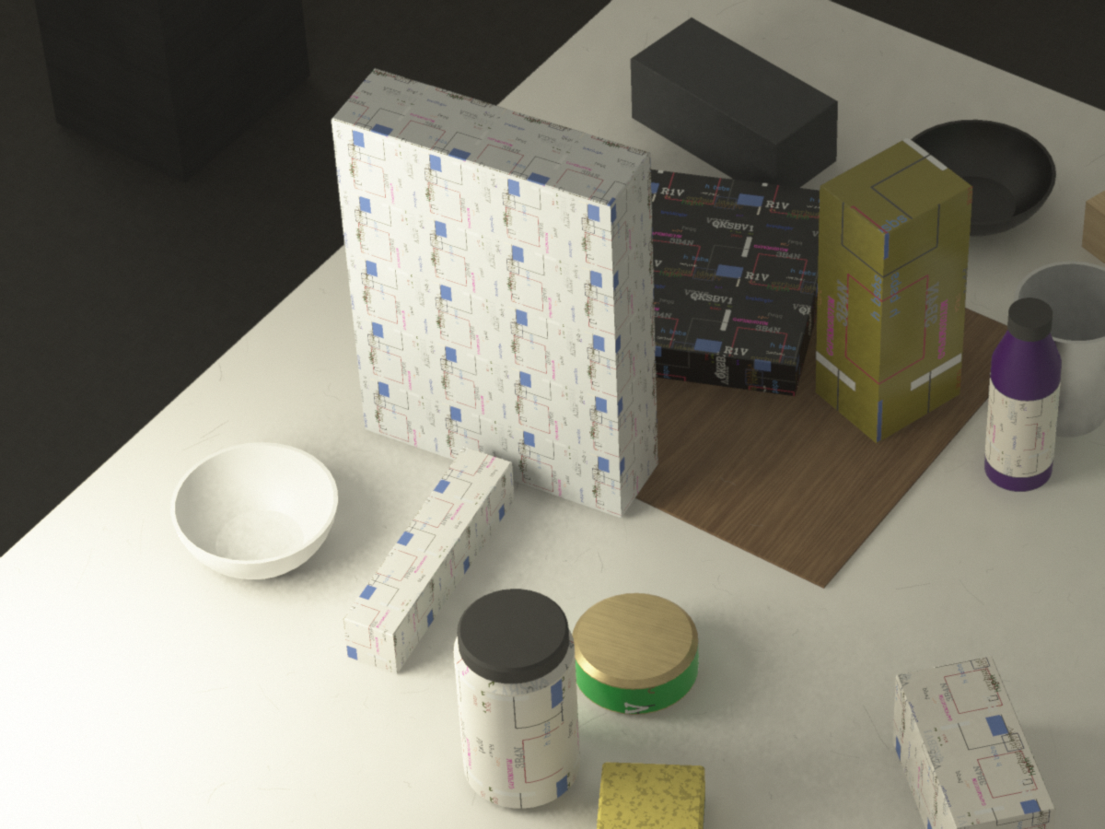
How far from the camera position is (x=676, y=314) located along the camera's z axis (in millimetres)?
2570

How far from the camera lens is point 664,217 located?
264.5cm

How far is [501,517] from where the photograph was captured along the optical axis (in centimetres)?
247.6

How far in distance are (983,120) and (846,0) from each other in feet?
4.504

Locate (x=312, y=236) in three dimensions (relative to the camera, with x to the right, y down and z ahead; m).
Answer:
(-0.259, -0.193, 3.804)

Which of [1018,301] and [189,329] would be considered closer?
[1018,301]

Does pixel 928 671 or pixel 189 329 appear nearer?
pixel 928 671

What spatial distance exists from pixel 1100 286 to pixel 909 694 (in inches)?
15.39

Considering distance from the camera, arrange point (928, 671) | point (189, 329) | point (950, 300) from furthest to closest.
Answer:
1. point (189, 329)
2. point (950, 300)
3. point (928, 671)

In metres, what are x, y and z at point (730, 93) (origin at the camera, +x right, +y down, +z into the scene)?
(0.137, -0.247, 2.703)

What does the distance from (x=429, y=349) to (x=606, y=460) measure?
0.477 ft

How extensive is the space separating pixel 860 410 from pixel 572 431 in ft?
0.723

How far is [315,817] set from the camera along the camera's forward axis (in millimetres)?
2296

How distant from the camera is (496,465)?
246.0 cm

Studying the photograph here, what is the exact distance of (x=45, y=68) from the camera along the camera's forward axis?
4025 millimetres

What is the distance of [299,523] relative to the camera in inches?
97.46

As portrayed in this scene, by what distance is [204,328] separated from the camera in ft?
12.163
